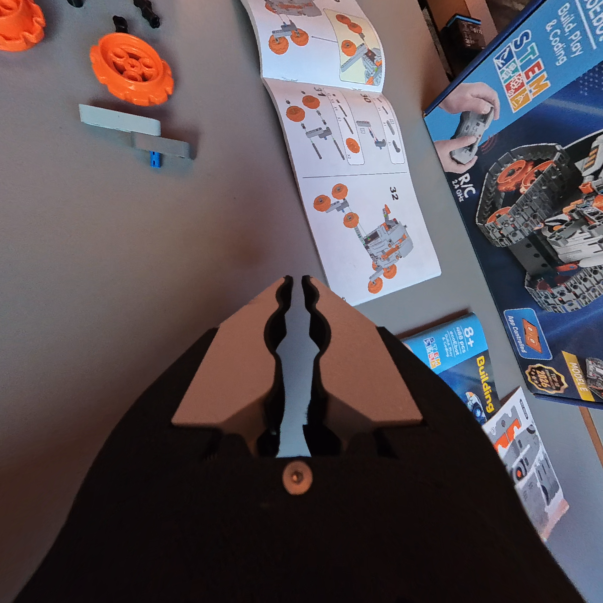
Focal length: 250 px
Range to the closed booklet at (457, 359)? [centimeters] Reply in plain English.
Relative to the camera, the closed booklet at (457, 359) sits at a depth of 22.4 centimeters.
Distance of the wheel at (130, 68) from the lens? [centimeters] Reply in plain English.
Seen from the camera, the wheel at (130, 68) lies at a depth of 14.3 centimeters.
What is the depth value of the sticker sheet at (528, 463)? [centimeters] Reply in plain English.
The distance between the camera and the sticker sheet at (528, 463) comes out to 24.7 centimeters.
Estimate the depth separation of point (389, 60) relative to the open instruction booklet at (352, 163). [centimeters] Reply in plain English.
Measured from the camera, point (389, 60) sits behind the open instruction booklet at (352, 163) by 4.8 centimeters.
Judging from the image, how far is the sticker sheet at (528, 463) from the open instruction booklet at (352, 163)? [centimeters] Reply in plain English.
The distance separating the sticker sheet at (528, 463) and the open instruction booklet at (352, 163) is roughly 32.9 centimeters.
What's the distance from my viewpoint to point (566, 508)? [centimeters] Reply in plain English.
Relative to the camera, point (566, 508) sits at a depth of 26.0 centimeters.
